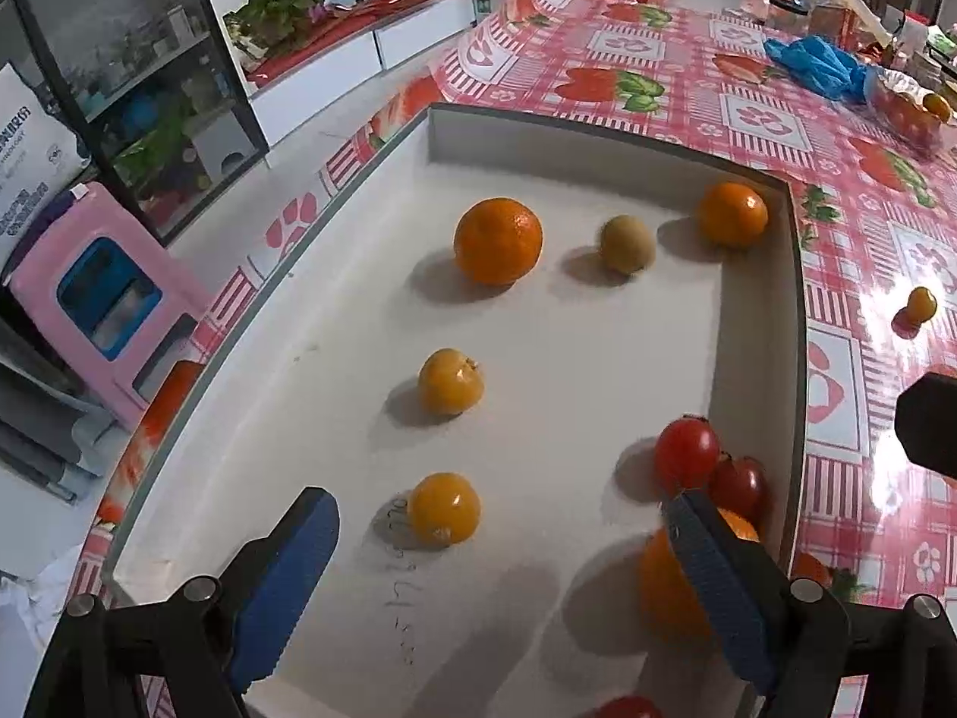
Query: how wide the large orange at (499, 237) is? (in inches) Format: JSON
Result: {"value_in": 1.5}
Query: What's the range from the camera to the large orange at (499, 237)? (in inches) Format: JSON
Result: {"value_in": 7.3}
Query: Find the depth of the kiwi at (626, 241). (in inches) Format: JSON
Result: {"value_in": 7.8}
